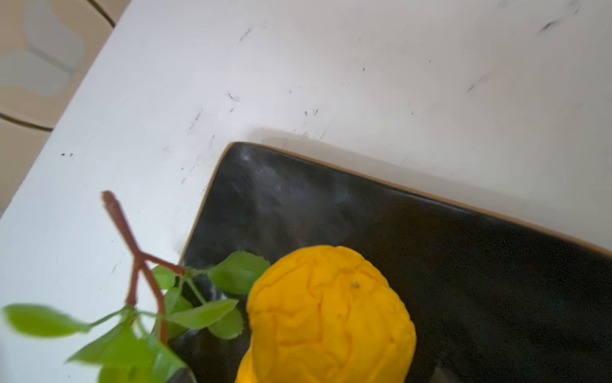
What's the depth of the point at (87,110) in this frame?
28.6cm
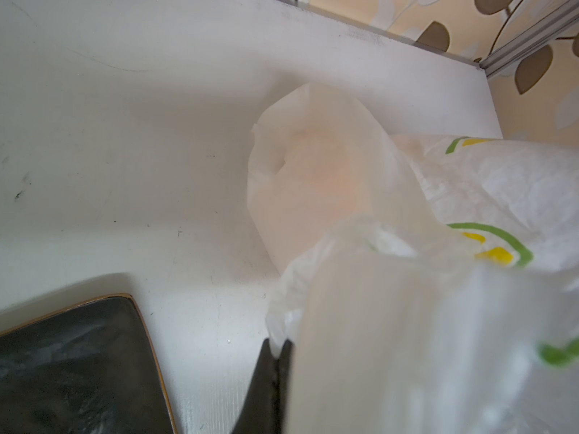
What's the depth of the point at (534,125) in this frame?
55.4cm
